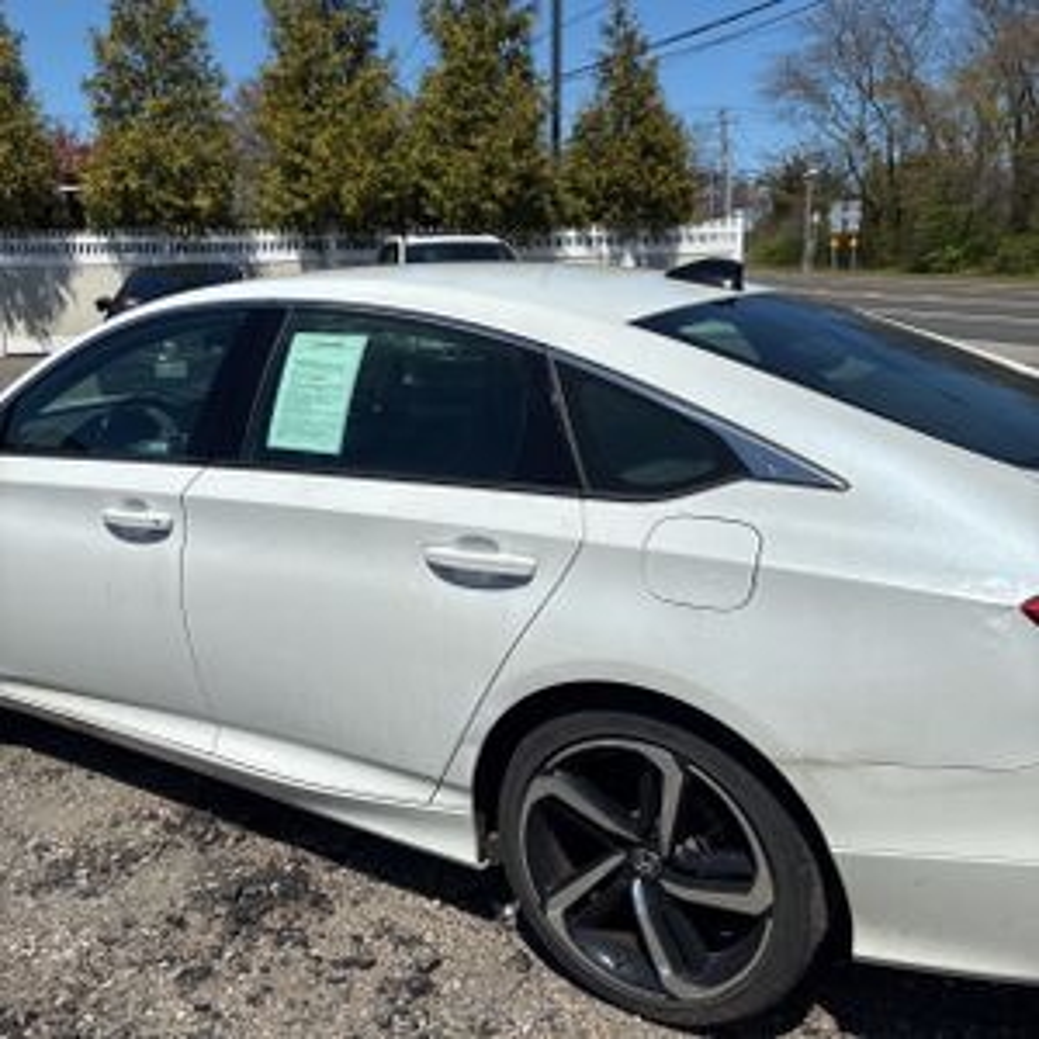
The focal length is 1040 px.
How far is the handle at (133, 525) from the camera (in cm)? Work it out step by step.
Edges: (103, 511), (171, 534)
Actual size ≈ 16.9 cm
Apparent size = √((171 − 103)² + (534 − 511)²) = 72 px
Distance = focal length × actual size ÷ apparent size = 1040 × 16.9 ÷ 72 = 244.1 cm
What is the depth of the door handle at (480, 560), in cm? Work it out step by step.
Edges: (425, 563), (536, 563)
Actual size ≈ 21.1 cm
Apparent size = 536 − 425 = 111 px
Distance = focal length × actual size ÷ apparent size = 1040 × 21.1 ÷ 111 = 197.7 cm
